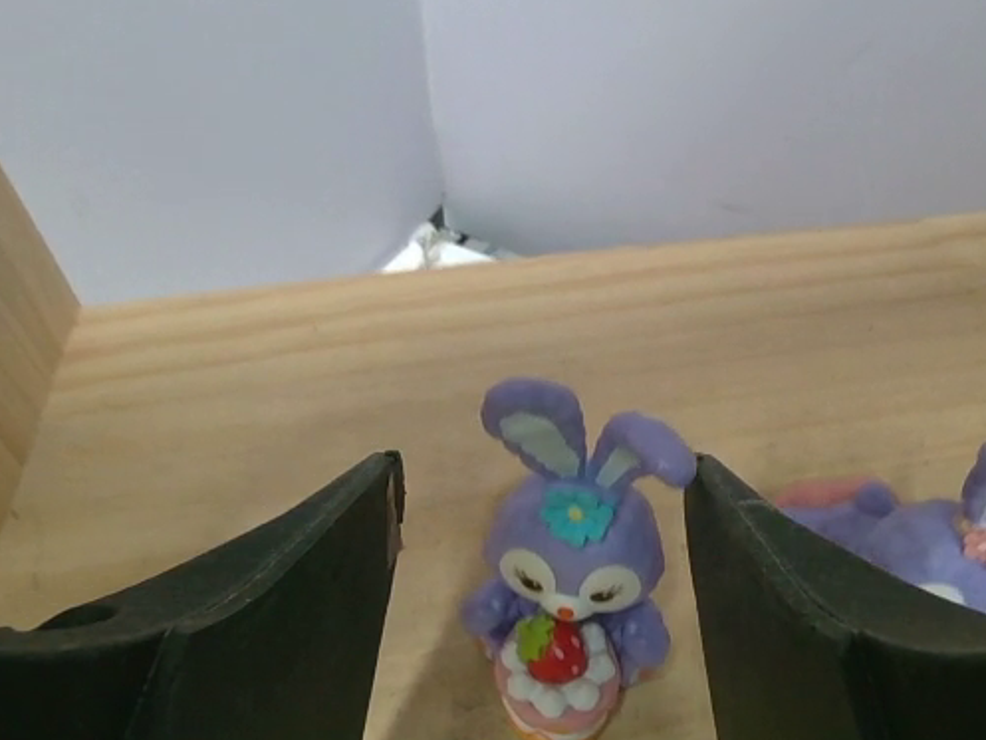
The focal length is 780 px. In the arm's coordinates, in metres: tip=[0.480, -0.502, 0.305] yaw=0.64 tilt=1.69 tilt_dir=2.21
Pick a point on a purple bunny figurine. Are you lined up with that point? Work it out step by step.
Purple bunny figurine: pixel (566, 621)
Going straight down, the gripper lands at: (541, 472)
Offset right in the image ~ 0.005 m
Offset up in the image ~ -0.013 m
Image right, in the arm's axes = (cos(yaw), sin(yaw)) = (cos(0.64), sin(0.64)) = (0.802, 0.597)
Image up, in the arm's axes = (-sin(yaw), cos(yaw)) = (-0.597, 0.802)
Move = offset right * image right + offset up * image up = 0.005 * (0.802, 0.597) + (-0.013) * (-0.597, 0.802) = (0.012, -0.007) m
Goal = tip + move = (0.480, -0.502) + (0.012, -0.007) = (0.492, -0.509) m
Distance to move = sqrt(0.012**2 + (-0.007)**2) = 0.014 m
Lined up (within 0.02 m)? 0.014 < 0.02, so yes
